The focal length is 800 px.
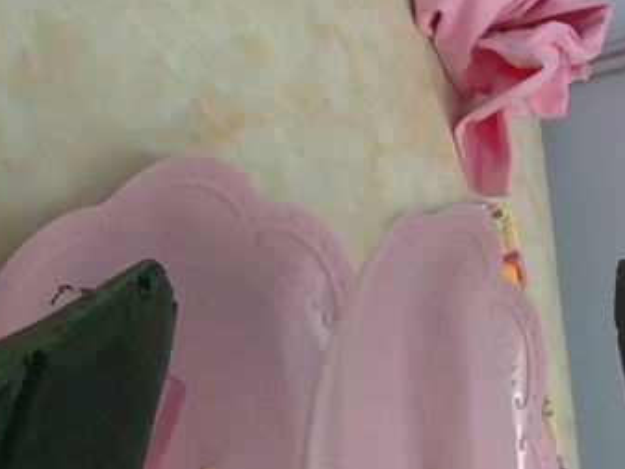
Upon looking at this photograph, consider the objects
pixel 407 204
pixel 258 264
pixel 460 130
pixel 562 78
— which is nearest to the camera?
pixel 258 264

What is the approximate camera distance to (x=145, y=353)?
0.448ft

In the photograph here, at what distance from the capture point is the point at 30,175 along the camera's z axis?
0.292 metres

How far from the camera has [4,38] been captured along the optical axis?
0.292 m

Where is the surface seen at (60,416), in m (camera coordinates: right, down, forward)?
(-0.031, 0.022, 0.104)

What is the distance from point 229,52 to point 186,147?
0.216 feet

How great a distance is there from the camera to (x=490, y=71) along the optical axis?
629 mm

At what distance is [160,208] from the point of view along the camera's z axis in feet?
1.063

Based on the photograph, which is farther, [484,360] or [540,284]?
[540,284]

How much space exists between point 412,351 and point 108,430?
0.559ft

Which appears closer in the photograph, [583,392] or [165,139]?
[165,139]

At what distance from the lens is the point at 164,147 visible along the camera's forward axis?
352mm

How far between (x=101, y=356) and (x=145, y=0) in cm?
27.2

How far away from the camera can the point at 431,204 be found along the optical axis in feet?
1.886

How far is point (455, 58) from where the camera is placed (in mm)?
631

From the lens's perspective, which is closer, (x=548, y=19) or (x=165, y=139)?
(x=165, y=139)

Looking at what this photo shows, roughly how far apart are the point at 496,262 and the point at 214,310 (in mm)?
122

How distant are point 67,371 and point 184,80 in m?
0.280

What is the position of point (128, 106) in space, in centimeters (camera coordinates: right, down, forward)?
(-7.5, -5.3, 33.7)

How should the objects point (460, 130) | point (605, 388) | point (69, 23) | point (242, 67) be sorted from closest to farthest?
point (69, 23), point (242, 67), point (460, 130), point (605, 388)

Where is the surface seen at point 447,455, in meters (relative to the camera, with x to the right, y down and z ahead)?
(0.049, 0.079, 0.291)

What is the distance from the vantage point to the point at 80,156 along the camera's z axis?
1.023 ft
